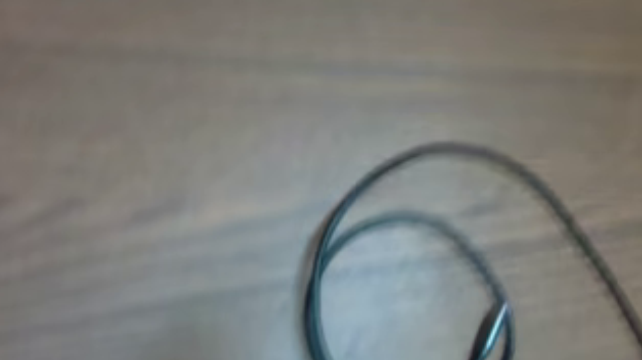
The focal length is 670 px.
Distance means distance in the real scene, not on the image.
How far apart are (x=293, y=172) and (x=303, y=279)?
0.063 meters

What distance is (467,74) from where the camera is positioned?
1.417ft

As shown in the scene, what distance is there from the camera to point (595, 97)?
0.438 metres

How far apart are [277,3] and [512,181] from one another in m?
0.183

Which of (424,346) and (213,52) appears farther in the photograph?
(213,52)

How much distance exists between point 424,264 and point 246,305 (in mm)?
104

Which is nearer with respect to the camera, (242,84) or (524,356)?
(524,356)

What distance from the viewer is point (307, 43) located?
0.426 m

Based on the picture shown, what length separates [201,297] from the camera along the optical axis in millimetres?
374

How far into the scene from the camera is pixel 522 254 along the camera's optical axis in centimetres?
39.8

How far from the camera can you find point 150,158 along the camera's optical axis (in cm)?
39.5

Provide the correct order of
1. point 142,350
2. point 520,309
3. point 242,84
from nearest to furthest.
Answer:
point 142,350 < point 520,309 < point 242,84

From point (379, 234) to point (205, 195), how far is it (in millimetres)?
100

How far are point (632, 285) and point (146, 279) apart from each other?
0.293 meters

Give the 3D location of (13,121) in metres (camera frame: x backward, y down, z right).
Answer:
(-0.393, -0.030, -0.159)

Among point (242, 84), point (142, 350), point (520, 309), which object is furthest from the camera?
point (242, 84)

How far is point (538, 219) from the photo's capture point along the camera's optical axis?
1.333ft

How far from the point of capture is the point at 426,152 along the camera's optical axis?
1.353 ft

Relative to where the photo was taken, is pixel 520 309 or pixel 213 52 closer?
pixel 520 309

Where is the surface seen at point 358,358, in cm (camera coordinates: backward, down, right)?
(-37.1, 10.0, 2.1)

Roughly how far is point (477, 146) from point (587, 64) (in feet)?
0.355

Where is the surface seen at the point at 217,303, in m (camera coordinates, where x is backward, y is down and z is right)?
(-0.374, 0.067, -0.054)

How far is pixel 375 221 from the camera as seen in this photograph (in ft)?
1.296
